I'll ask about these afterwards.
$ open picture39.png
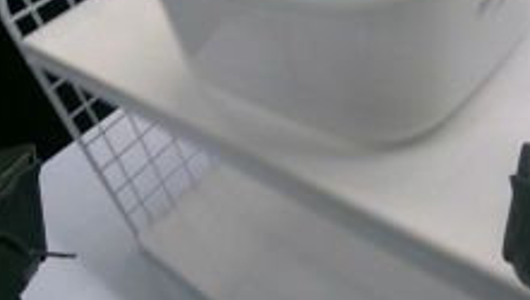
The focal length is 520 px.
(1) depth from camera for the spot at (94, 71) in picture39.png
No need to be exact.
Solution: 25 cm
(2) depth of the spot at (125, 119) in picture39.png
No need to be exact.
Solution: 57 cm
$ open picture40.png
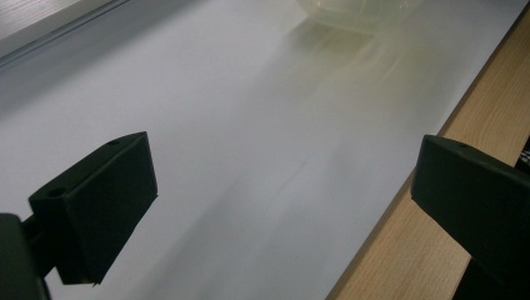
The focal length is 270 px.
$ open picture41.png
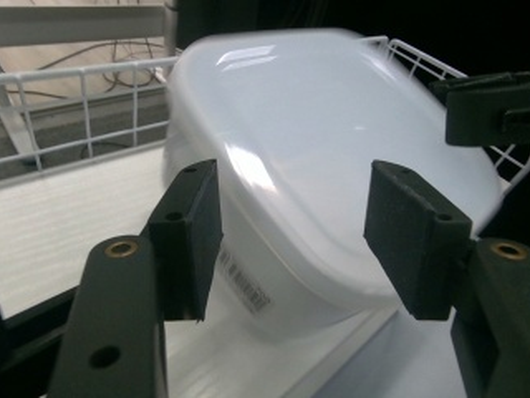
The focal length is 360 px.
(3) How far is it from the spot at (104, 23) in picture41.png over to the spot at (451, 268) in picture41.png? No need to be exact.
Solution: 159 cm
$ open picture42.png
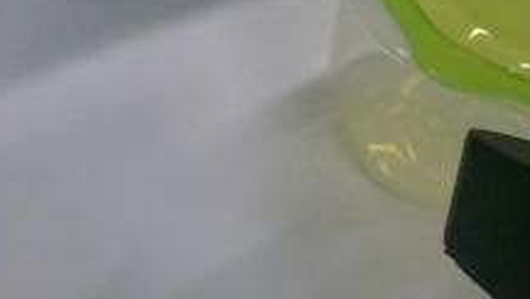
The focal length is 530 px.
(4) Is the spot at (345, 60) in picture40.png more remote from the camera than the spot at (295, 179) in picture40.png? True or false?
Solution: true
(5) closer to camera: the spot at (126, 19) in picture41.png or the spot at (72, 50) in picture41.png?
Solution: the spot at (126, 19) in picture41.png
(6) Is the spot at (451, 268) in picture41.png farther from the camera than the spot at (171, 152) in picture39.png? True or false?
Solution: false
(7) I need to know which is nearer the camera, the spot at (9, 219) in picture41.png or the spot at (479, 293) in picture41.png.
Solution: the spot at (479, 293) in picture41.png
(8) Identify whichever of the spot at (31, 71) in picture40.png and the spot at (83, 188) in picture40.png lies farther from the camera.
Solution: the spot at (31, 71) in picture40.png
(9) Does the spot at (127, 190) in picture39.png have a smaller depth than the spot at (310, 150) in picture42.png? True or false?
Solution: false
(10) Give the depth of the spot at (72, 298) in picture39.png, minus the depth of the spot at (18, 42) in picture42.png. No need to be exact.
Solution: 23 cm
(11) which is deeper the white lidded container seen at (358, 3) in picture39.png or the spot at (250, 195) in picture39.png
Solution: the spot at (250, 195) in picture39.png
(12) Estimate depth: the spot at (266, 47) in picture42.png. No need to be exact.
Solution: 20 cm
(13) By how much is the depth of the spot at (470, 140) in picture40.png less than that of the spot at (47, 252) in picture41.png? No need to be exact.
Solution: 20 cm
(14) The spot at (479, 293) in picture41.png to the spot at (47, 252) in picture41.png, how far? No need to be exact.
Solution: 40 cm
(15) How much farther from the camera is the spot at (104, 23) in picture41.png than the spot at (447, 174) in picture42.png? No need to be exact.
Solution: 118 cm
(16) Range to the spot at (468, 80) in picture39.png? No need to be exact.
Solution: 17 cm
